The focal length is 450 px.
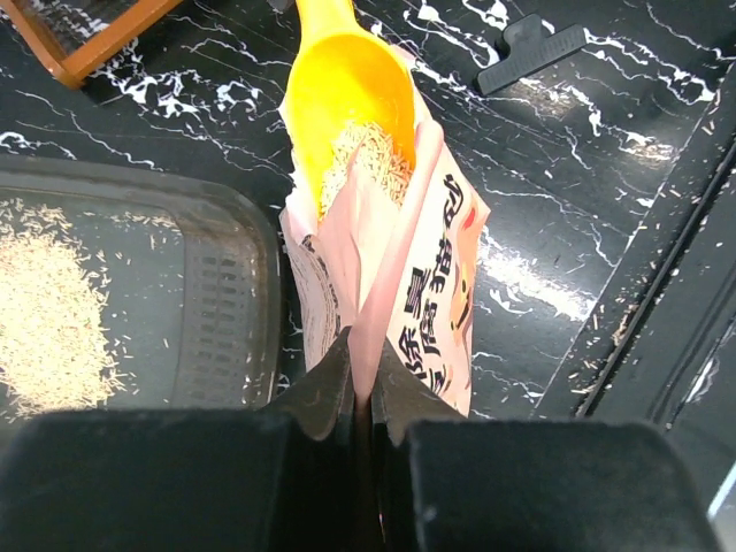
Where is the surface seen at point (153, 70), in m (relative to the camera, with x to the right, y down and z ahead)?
(-0.205, -0.199, 0.421)

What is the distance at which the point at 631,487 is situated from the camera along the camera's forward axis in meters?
0.03

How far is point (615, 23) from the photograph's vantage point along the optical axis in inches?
15.37

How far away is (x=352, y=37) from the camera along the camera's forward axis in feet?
0.61

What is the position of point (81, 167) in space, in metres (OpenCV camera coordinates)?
(-0.221, -0.086, 0.339)

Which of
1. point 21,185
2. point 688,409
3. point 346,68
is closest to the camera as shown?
point 346,68

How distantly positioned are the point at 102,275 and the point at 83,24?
0.791 ft

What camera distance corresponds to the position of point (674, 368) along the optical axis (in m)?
0.38

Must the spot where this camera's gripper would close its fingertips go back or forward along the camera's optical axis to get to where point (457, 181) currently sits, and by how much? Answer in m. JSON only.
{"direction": "forward", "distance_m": 0.064}

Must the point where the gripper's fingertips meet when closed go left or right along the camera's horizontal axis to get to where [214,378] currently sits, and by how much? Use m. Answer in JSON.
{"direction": "left", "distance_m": 0.112}

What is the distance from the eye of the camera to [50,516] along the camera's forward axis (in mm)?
30

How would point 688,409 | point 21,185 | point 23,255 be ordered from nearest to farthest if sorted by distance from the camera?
point 21,185 < point 688,409 < point 23,255

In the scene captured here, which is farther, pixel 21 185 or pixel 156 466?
pixel 21 185

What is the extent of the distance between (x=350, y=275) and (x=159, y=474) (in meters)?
0.12

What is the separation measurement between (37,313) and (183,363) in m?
0.18

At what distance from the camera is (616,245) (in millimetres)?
389

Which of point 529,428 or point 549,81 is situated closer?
point 529,428

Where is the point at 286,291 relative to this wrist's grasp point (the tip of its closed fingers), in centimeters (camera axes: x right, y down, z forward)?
(-7.3, -0.9, 25.8)

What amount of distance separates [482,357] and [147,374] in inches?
11.88

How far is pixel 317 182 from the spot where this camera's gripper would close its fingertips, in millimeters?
81

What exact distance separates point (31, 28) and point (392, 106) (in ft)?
1.27

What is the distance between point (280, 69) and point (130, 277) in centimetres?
23.6

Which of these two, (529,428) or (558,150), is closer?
(529,428)

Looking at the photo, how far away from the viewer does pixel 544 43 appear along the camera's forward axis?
388 millimetres

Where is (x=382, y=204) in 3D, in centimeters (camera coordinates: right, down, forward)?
(0.5, -2.7, 16.2)

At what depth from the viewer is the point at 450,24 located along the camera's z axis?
1.315 feet

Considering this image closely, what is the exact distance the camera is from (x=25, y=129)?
0.43m
